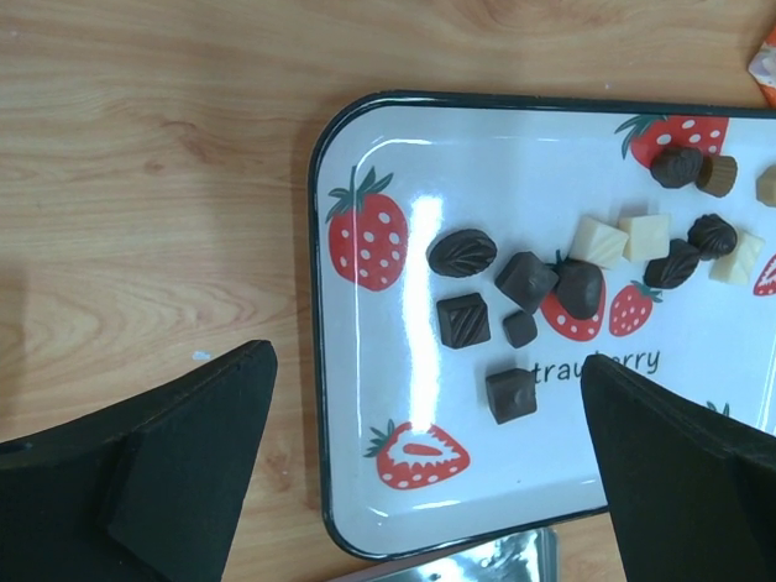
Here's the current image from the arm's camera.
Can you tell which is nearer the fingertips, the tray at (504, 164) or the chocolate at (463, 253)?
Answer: The chocolate is nearer.
